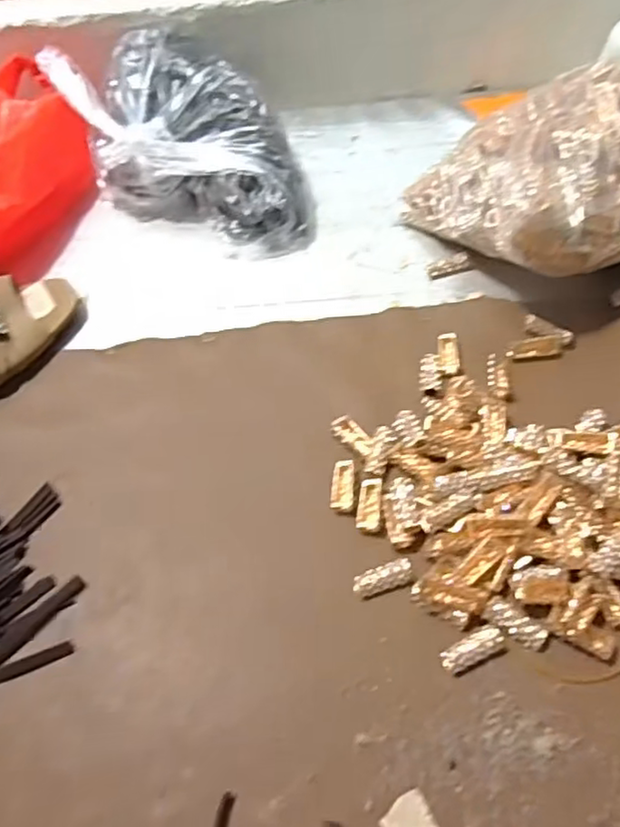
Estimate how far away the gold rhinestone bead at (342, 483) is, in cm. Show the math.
Endpoints: (343, 460), (342, 513)
Physical span ~ 3.6 cm
Span in the image = sqrt((343 - 342)**2 + (513 - 460)**2) = 53 px
Focal length ~ 650 px
Depth = focal length * physical span / span in the image = 650 * 3.6 / 53 = 44.2 cm
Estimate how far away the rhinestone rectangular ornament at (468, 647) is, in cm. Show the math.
Endpoints: (442, 666), (502, 633)
Physical span ~ 3.9 cm
Span in the image = sqrt((502 - 442)**2 + (666 - 633)**2) = 68 px
Depth = focal length * physical span / span in the image = 650 * 3.9 / 68 = 37.3 cm
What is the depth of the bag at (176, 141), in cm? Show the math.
Endpoints: (146, 27), (261, 253)
Physical span ~ 24.0 cm
Span in the image = sqrt((261 - 146)**2 + (253 - 27)**2) = 254 px
Depth = focal length * physical span / span in the image = 650 * 24.0 / 254 = 61.4 cm
